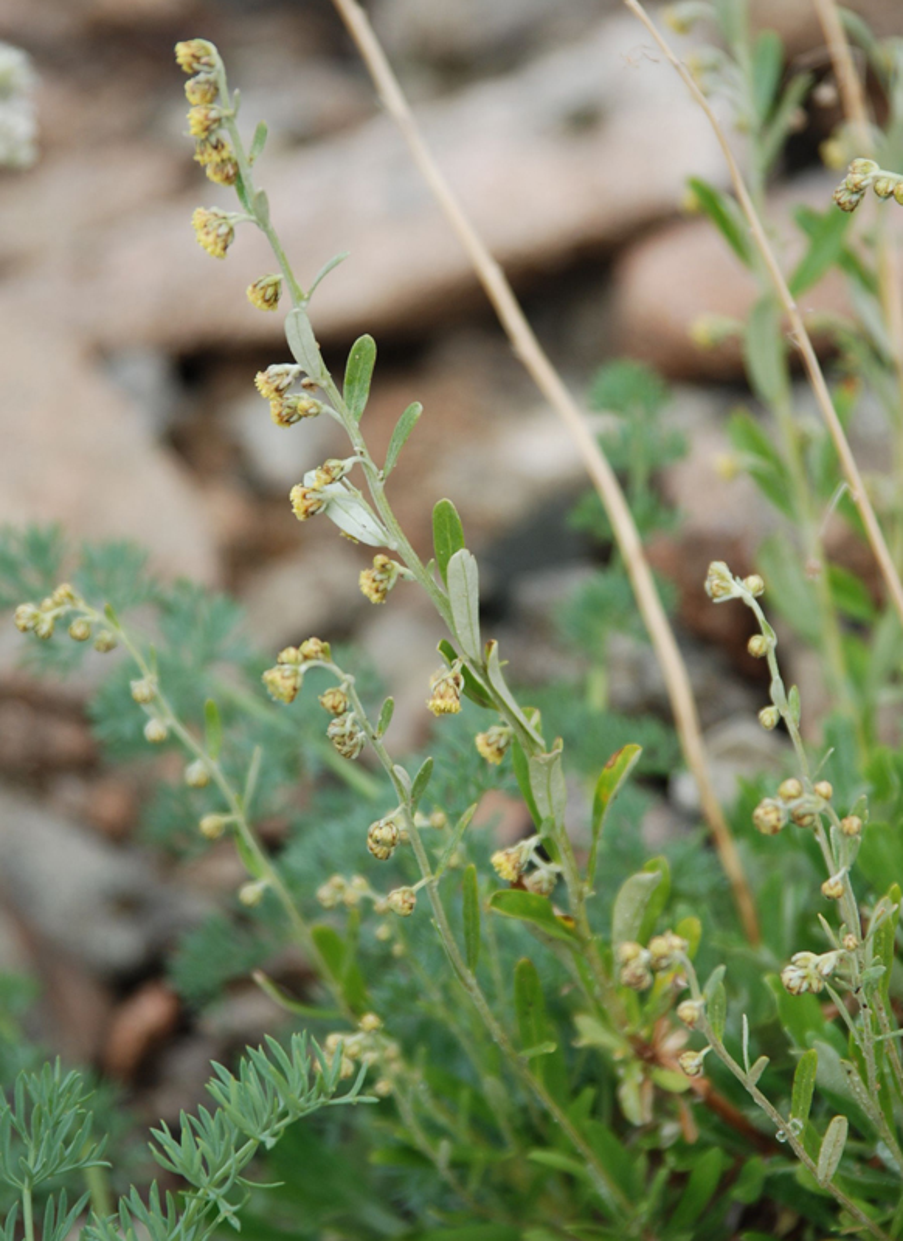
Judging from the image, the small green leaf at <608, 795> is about 2 centimeters long.
